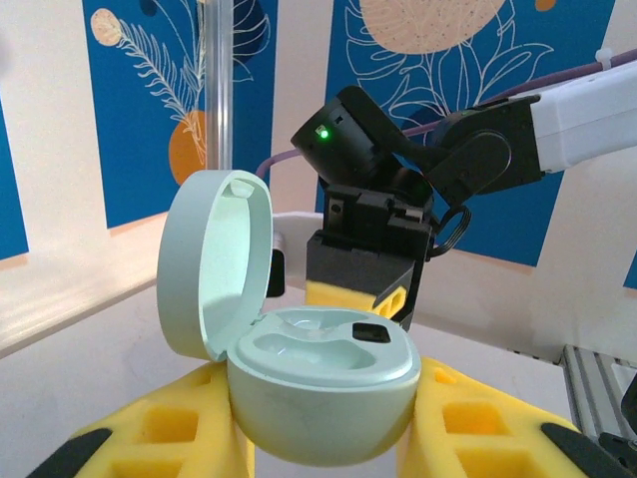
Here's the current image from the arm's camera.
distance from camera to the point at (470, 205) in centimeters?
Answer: 67.4
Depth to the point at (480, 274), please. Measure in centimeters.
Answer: 70.0
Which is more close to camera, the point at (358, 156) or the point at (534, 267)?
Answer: point at (358, 156)
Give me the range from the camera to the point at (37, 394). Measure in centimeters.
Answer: 47.1
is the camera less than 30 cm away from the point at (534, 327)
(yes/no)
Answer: no
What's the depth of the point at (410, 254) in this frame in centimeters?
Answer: 21.6
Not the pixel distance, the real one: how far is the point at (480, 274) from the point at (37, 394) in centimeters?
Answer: 68.2
